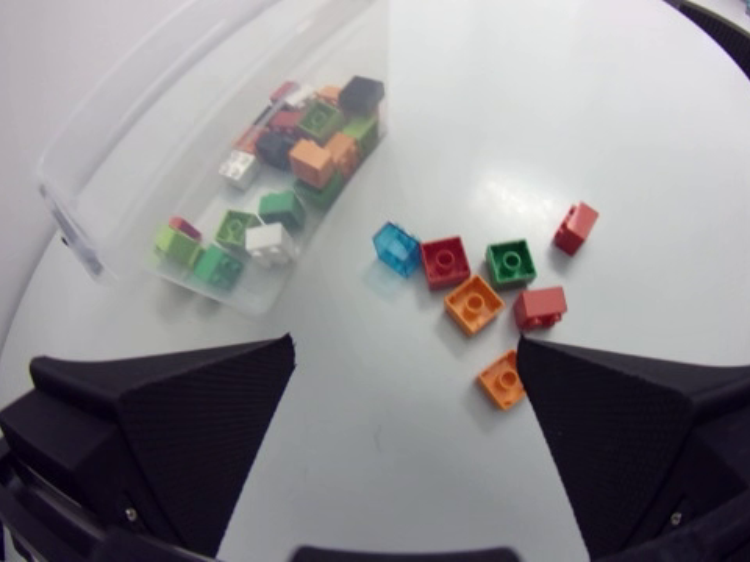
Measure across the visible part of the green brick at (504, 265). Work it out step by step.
Actual span ≈ 3.4 cm
Opposite edges: (489, 268), (531, 260)
Span in the image = √((531 - 489)² + (268 - 260)²) = 43 px
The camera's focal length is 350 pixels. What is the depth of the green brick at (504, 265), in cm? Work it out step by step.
Depth = focal length · actual span / span in the image = 350 · 3.4 / 43 = 27.7 cm
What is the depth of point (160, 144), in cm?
25.0
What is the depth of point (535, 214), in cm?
29.5
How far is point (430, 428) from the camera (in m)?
0.231
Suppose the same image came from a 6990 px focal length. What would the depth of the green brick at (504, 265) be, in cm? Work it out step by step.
Depth = focal length · actual span / span in the image = 6990 · 3.4 / 43 = 552.7 cm
